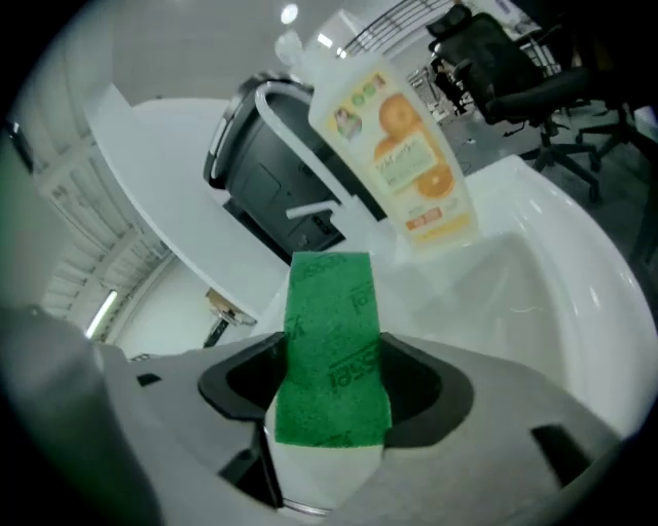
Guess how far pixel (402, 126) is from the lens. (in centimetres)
10.4 cm
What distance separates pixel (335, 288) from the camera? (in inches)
4.7 in
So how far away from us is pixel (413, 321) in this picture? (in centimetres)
27.9 cm
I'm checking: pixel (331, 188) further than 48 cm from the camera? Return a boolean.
false
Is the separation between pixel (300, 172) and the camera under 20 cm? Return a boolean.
false
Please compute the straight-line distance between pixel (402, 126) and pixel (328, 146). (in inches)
14.1 in
